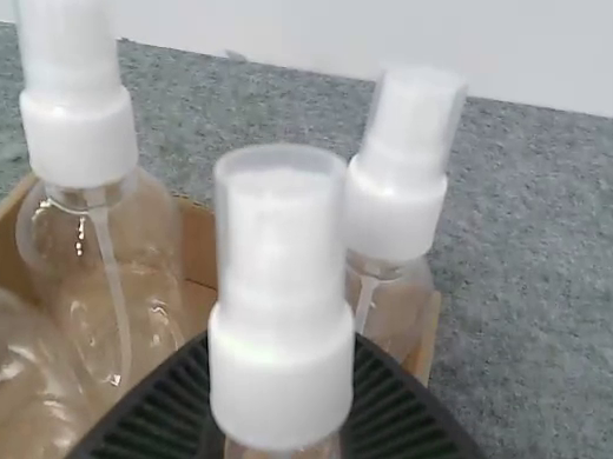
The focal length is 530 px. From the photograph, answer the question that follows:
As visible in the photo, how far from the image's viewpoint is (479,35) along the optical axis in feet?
1.327

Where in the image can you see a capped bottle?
[281,283]

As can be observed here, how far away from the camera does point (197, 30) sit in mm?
442

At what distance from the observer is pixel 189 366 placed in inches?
4.18

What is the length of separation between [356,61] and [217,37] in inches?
4.62

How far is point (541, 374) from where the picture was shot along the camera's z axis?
253 mm

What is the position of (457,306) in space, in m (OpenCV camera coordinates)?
(0.079, 0.040, 0.275)

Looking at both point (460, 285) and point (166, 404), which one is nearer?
point (166, 404)

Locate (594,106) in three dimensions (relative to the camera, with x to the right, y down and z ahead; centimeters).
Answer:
(23.1, -9.9, 42.2)

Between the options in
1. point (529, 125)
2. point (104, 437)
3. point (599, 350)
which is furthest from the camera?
point (529, 125)

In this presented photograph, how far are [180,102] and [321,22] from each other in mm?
126

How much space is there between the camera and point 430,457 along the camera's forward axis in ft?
0.283

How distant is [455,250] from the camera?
0.297 meters

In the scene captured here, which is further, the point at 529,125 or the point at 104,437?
the point at 529,125

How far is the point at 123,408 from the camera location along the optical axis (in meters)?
0.093

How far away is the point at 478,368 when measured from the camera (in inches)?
9.93

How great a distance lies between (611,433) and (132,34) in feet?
1.440

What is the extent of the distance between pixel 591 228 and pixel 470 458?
27.3 centimetres
